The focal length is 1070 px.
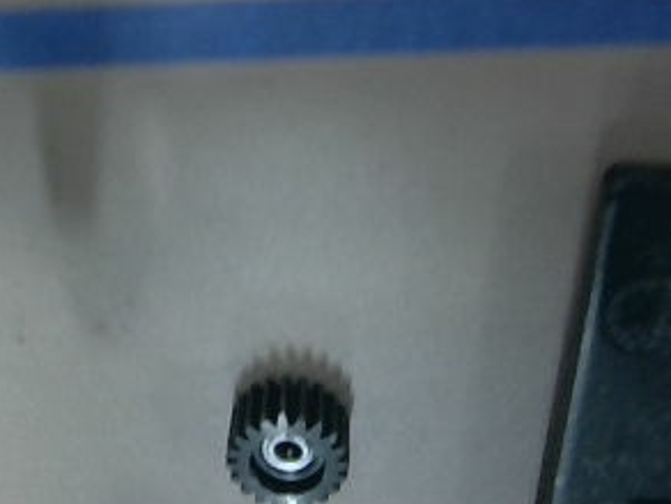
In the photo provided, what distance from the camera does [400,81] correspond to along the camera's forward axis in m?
0.164

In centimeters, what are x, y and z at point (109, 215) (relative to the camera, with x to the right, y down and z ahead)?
(-3.8, -0.6, 17.7)

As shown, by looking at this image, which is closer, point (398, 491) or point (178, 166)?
point (178, 166)

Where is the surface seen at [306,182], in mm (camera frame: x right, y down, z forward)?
(-5, -11, 173)

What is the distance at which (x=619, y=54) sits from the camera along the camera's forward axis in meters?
0.162

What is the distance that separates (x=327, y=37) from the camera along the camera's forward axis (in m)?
0.161

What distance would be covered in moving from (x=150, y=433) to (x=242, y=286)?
0.124ft

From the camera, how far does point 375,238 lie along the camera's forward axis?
0.179m

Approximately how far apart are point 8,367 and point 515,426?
0.092 metres

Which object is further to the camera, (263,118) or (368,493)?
(368,493)

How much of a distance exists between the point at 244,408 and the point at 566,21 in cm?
8.6

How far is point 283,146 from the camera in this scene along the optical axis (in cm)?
17.0

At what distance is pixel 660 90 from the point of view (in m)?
0.165

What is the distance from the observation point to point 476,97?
16.6cm

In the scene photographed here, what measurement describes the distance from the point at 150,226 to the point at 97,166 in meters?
0.014

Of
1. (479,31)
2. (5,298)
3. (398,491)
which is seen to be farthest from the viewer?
(398,491)

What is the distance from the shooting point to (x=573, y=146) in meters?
0.170

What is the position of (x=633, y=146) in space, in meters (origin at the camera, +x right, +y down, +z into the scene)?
(0.046, -0.017, 0.170)

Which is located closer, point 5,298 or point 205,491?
point 5,298

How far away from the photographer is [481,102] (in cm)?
16.6

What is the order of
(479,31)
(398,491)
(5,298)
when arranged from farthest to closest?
(398,491)
(5,298)
(479,31)

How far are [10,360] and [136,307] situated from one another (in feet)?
0.089

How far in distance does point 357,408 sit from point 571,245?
49mm
